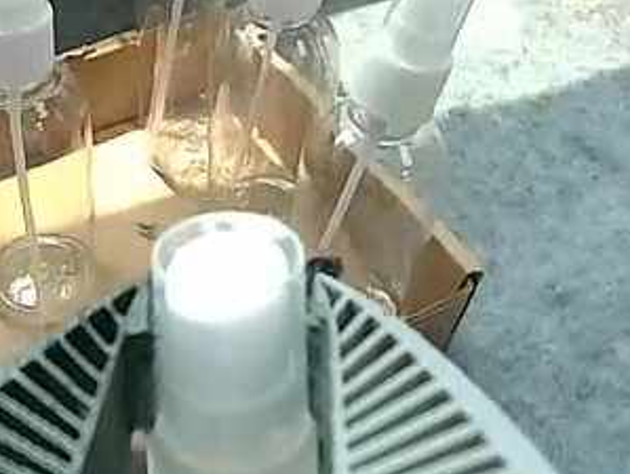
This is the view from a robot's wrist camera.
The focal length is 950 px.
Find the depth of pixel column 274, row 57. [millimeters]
It's 286 millimeters away.
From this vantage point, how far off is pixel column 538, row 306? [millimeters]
344 millimeters or so.
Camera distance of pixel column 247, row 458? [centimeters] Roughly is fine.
It's about 13 centimeters away.
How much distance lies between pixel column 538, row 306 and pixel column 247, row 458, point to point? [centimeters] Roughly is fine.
roughly 23 centimeters
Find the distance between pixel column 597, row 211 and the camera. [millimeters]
It's about 375 millimeters away.
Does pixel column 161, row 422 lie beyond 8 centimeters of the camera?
Yes
